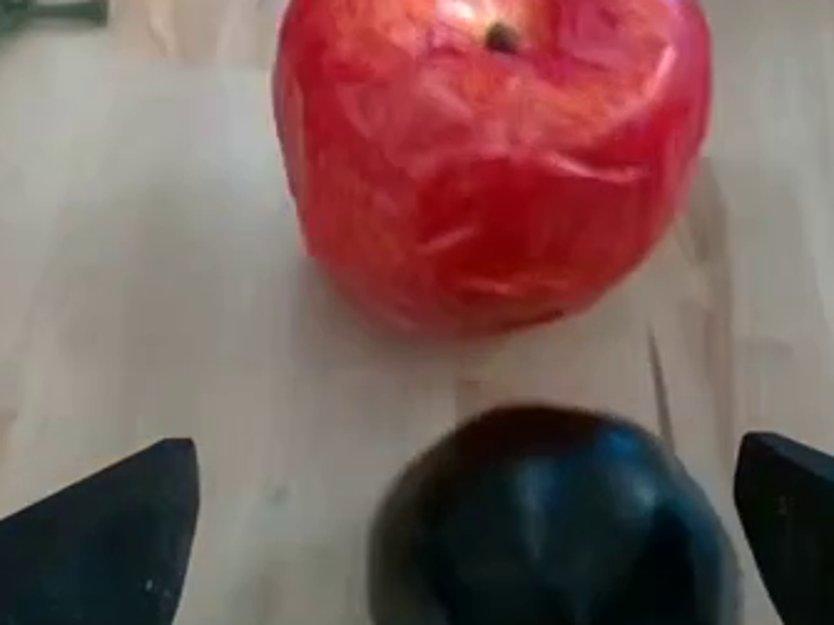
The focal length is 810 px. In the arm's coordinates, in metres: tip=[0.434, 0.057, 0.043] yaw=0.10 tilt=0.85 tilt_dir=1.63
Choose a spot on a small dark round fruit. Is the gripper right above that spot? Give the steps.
Small dark round fruit: pixel (551, 568)
Where the gripper would land: (483, 494)
Offset right in the image ≈ 0.009 m
Offset up in the image ≈ -0.011 m
Image right, in the arm's axes = (cos(yaw), sin(yaw)) = (cos(0.10), sin(0.10)) = (0.995, 0.100)
Image up, in the arm's axes = (-sin(yaw), cos(yaw)) = (-0.100, 0.995)
Move = offset right · image right + offset up · image up = 0.009 · (0.995, 0.100) + (-0.011) · (-0.100, 0.995) = (0.010, -0.010) m
Target = tip + move = (0.434, 0.057) + (0.010, -0.010) = (0.444, 0.047) m
Length of the move = √(0.010² + (-0.010)²) = 0.014 m
Lined up (within 0.02 m)? 0.014 < 0.02, so yes
